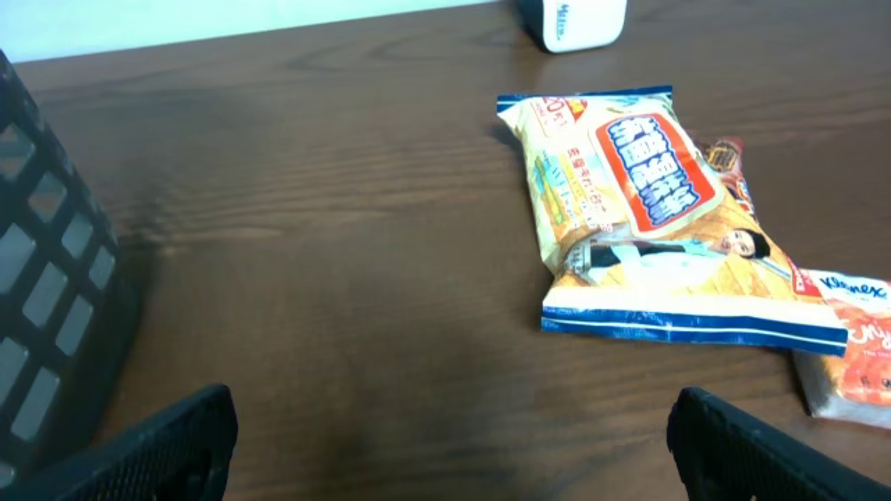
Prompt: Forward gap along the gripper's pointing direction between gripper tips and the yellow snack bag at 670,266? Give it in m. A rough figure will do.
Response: 0.11 m

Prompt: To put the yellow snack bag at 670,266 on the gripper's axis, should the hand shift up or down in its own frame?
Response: Down

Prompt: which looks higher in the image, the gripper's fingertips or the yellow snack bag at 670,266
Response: The yellow snack bag at 670,266

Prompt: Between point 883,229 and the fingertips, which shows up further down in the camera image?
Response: The fingertips

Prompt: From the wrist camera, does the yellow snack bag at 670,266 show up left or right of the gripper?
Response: Right

